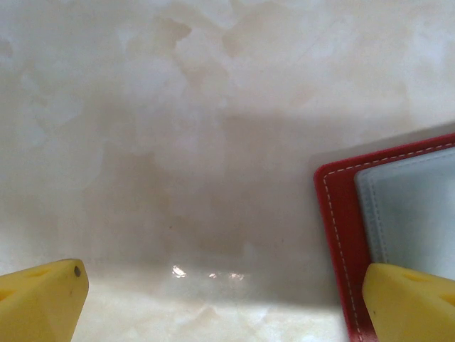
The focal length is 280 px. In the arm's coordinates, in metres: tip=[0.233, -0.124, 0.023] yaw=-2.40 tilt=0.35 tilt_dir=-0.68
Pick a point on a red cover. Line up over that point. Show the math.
Red cover: pixel (334, 178)
Spot straight below the gripper: (227, 258)
Gap right in the image: about 0.038 m
Gap up in the image: about 0.031 m
Image right, in the arm's axes = (cos(yaw), sin(yaw)) = (cos(-2.40), sin(-2.40)) = (-0.737, -0.675)
Image up, in the arm's axes = (-sin(yaw), cos(yaw)) = (0.675, -0.737)
Move = gap right * image right + gap up * image up = 0.038 * (-0.737, -0.675) + 0.031 * (0.675, -0.737) = (-0.007, -0.048) m
Goal = tip + move = (0.233, -0.124) + (-0.007, -0.048) = (0.226, -0.172) m
Distance to move = sqrt((-0.007)^2 + (-0.048)^2) = 0.049 m
Lined up before moving (within 0.02 m)? 0.049 >= 0.02, so no
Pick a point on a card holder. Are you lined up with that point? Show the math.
Card holder: pixel (407, 195)
Spot straight below the gripper: (227, 258)
Gap right in the image: about 0.062 m
Gap up in the image: about 0.026 m
Image right, in the arm's axes = (cos(yaw), sin(yaw)) = (cos(-2.40), sin(-2.40)) = (-0.737, -0.675)
Image up, in the arm's axes = (-sin(yaw), cos(yaw)) = (0.675, -0.737)
Move = gap right * image right + gap up * image up = 0.062 * (-0.737, -0.675) + 0.026 * (0.675, -0.737) = (-0.028, -0.061) m
Goal = tip + move = (0.233, -0.124) + (-0.028, -0.061) = (0.205, -0.185) m
Distance to move = sqrt((-0.028)^2 + (-0.061)^2) = 0.067 m
Lined up (within 0.02 m)? 0.067 >= 0.02, so no
